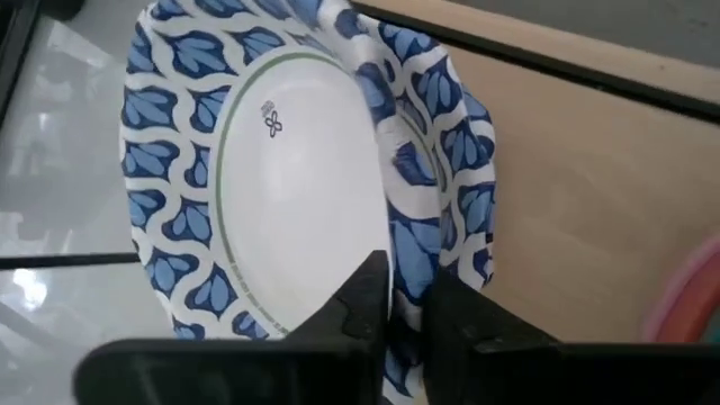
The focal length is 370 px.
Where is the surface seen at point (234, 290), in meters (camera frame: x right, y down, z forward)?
(-0.068, 0.046, 0.193)

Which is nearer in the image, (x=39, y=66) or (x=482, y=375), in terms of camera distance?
(x=482, y=375)

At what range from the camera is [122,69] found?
446 millimetres

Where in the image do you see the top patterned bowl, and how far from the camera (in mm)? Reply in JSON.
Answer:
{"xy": [294, 169], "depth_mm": 181}

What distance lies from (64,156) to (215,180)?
41.6 centimetres

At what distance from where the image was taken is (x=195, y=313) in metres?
0.183

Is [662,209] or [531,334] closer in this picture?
[531,334]

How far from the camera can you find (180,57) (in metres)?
0.176

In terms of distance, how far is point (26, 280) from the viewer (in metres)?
0.474

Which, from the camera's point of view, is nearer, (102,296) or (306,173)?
(306,173)

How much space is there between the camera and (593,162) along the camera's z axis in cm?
19.9

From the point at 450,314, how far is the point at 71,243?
53.6cm

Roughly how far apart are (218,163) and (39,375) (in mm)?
457

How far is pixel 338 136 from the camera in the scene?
15.8cm

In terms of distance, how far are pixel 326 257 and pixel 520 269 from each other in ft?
0.374

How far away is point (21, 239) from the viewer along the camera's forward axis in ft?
1.609

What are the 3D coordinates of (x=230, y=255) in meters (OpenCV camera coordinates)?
(-0.073, 0.029, 0.199)

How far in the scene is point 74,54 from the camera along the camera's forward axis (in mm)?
492
